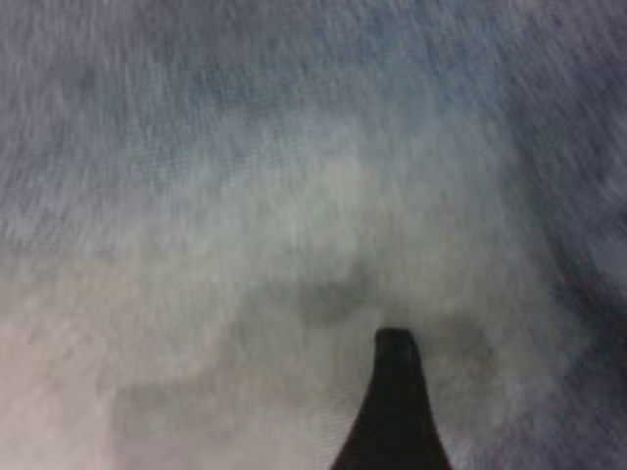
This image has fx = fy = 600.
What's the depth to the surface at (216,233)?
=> About 0.124 m.
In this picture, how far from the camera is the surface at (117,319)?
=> Approximately 0.126 m.
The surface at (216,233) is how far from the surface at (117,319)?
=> Somewhere around 0.028 m.
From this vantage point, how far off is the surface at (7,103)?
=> 0.116 m.
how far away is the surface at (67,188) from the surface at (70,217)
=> 0.006 m or so.
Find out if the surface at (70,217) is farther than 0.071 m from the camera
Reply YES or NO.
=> YES.
